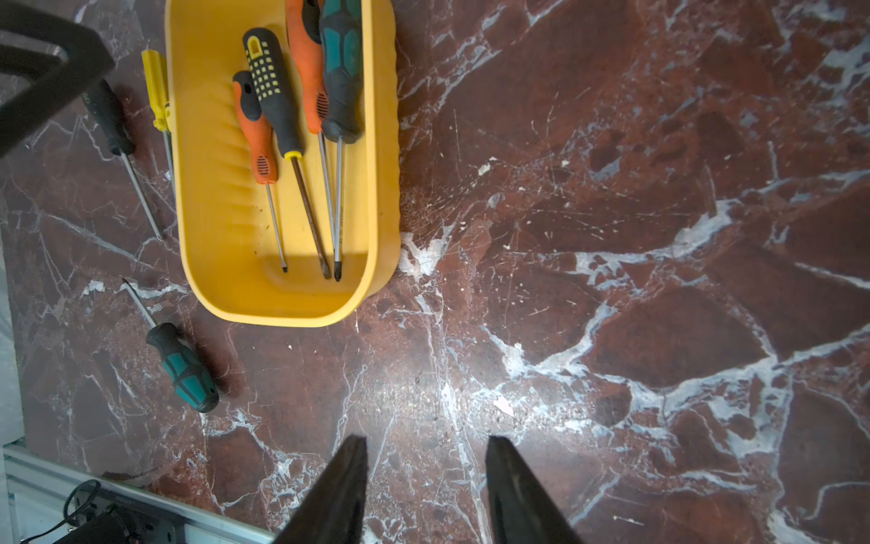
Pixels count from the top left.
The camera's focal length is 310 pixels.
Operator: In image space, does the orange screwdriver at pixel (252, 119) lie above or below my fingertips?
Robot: above
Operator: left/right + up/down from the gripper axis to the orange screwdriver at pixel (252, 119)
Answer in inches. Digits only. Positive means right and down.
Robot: -5.6, -3.2
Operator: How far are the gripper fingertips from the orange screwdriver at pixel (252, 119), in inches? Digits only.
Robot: 10.6
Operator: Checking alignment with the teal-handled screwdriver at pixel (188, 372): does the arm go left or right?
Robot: left
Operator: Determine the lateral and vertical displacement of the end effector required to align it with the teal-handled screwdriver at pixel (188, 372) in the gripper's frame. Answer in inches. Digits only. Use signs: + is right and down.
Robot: -9.1, 5.0
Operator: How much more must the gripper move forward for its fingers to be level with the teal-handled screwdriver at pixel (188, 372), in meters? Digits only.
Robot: 0.162
